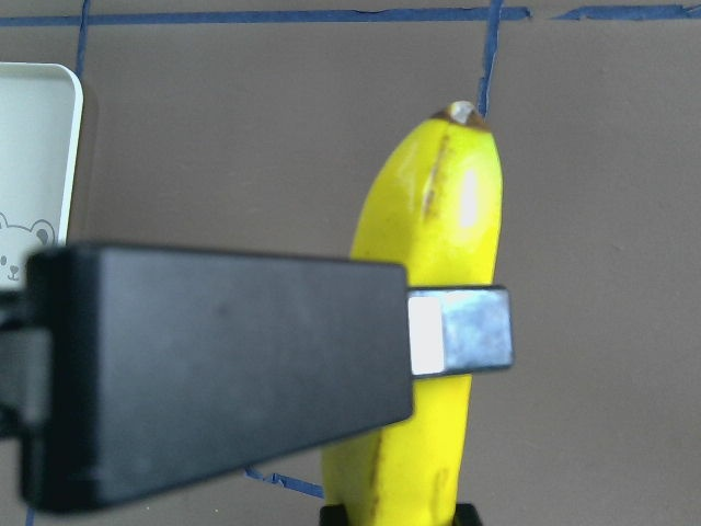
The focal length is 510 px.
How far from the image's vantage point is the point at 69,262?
6.4 cm

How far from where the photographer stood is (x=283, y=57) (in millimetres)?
437

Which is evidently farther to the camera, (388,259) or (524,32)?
(524,32)

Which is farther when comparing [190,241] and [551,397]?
[190,241]

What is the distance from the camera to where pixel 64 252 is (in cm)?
6.5

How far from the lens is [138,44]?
48.4 centimetres

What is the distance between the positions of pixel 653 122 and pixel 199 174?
1.201ft

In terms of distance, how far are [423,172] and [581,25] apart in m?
0.313

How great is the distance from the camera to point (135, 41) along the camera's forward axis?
0.486m

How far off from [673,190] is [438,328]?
0.314 m

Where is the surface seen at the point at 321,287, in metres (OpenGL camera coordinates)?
(-0.005, -0.005, -0.087)

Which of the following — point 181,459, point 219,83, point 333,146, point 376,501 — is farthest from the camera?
point 219,83

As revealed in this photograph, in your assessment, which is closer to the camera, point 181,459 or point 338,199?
point 181,459

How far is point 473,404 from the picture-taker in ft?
1.273

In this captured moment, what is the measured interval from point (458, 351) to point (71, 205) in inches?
19.93

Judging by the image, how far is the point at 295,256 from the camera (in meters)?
0.084

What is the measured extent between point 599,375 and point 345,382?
1.082ft

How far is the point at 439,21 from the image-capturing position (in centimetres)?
39.5

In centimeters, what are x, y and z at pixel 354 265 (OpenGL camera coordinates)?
(0.0, -0.1, -9.3)

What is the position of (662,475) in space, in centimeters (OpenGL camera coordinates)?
(21.4, -14.7, -34.8)

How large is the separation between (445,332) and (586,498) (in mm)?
327

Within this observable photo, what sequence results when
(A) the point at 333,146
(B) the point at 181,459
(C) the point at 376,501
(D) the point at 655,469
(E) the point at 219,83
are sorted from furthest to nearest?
1. (E) the point at 219,83
2. (A) the point at 333,146
3. (D) the point at 655,469
4. (C) the point at 376,501
5. (B) the point at 181,459

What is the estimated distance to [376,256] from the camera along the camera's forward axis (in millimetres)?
136
